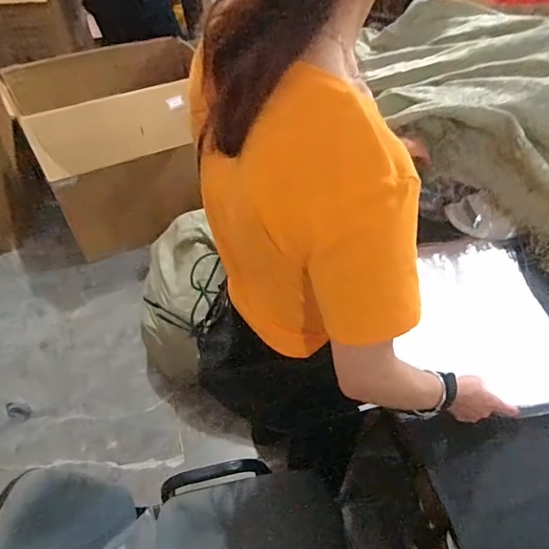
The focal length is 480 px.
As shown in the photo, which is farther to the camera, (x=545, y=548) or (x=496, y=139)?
(x=496, y=139)

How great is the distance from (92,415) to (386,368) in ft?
4.857

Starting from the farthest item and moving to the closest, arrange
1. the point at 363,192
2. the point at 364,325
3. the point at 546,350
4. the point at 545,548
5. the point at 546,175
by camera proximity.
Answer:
the point at 546,175
the point at 546,350
the point at 545,548
the point at 364,325
the point at 363,192

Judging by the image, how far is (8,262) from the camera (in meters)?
2.310

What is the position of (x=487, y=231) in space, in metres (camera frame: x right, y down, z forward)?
(0.462, -0.089, 1.018)

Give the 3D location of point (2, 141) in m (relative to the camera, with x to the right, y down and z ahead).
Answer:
(-1.173, -0.553, 2.277)

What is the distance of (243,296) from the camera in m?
0.725

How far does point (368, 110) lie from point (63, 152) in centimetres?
168.2

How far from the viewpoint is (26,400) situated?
1738 mm

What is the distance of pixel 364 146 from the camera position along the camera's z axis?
0.429 meters

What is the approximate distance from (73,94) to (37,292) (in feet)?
2.996

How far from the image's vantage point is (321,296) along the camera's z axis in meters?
0.518

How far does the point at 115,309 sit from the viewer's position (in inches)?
86.47

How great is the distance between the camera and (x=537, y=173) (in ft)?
3.008

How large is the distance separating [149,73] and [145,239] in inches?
31.20

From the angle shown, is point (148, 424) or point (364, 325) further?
point (148, 424)

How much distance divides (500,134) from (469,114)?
7.3 centimetres

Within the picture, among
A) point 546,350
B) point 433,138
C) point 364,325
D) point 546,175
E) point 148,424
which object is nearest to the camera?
point 364,325

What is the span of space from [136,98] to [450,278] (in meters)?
1.466

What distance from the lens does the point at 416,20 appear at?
116.5 centimetres

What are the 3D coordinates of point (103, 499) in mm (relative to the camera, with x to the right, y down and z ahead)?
(-310, 411, 841)

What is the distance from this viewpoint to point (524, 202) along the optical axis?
980 mm

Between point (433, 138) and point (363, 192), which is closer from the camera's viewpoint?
point (363, 192)
